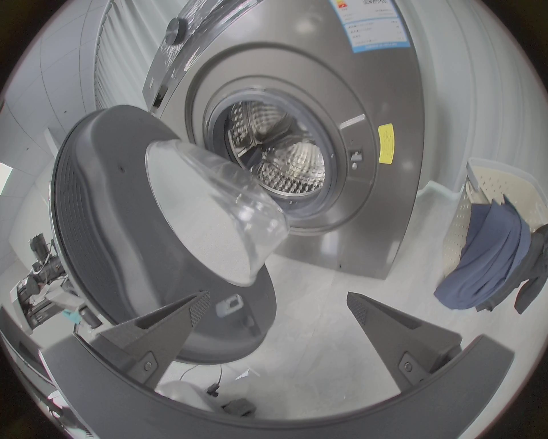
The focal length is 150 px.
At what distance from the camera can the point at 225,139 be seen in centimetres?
33.9

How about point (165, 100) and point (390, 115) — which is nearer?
point (390, 115)

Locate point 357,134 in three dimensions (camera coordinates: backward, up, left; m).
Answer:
(-0.174, 0.120, -0.117)

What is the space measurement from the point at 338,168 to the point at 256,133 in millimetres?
477

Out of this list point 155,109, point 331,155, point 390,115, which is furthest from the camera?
point 155,109

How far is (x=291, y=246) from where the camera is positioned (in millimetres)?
549

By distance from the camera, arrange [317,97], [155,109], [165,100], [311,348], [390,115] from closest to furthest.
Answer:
[390,115] → [317,97] → [165,100] → [155,109] → [311,348]

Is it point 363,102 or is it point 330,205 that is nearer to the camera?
point 363,102

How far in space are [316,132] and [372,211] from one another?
6.98 inches

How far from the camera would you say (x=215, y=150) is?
1.121 ft

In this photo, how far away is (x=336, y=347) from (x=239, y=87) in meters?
0.694

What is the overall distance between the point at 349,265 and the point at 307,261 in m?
0.178

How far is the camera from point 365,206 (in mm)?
256

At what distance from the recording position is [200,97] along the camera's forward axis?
9.23 inches

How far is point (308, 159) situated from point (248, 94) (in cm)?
38.5

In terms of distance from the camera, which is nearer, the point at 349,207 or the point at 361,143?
the point at 361,143

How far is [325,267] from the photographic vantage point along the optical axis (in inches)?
21.67

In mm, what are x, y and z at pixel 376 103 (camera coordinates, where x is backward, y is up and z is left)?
(-129, 140, -124)

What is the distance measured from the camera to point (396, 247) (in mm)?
285

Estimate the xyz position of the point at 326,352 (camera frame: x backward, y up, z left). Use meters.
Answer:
(-0.359, -0.420, -0.166)

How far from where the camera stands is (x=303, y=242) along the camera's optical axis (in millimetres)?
476

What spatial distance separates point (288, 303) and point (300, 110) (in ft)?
1.971

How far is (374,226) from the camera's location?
0.278m
